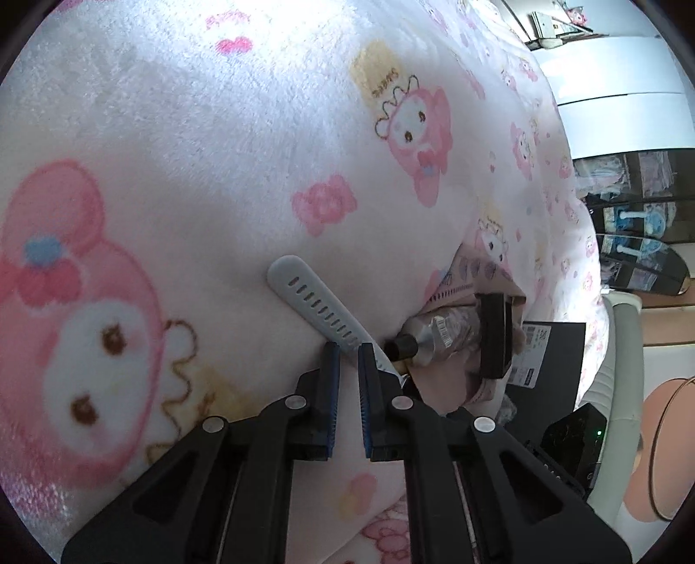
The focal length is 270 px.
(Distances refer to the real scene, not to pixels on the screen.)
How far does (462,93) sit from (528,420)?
1.098 ft

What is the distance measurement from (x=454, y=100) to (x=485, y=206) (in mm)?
96

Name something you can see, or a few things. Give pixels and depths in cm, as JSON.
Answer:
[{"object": "pink cartoon-print fleece blanket", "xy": [218, 143], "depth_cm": 6.8}]

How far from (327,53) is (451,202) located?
118 mm

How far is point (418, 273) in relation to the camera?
0.140 metres

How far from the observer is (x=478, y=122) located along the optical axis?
0.615 ft

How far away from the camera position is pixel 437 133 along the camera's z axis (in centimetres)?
14.3

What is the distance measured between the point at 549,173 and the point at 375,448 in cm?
81.6

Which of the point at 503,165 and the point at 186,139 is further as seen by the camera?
the point at 503,165

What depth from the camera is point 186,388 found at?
67 millimetres

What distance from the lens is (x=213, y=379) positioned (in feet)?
0.241

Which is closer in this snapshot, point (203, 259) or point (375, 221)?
point (203, 259)

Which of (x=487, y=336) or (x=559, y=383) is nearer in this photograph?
(x=487, y=336)

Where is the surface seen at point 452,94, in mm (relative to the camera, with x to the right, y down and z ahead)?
(80, -141, 152)

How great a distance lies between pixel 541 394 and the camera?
229 mm

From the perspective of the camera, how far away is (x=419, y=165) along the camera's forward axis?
13.5 centimetres

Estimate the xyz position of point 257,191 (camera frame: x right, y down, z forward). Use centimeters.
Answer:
(-2.8, -2.9, 7.9)

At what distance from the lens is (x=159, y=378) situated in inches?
2.38
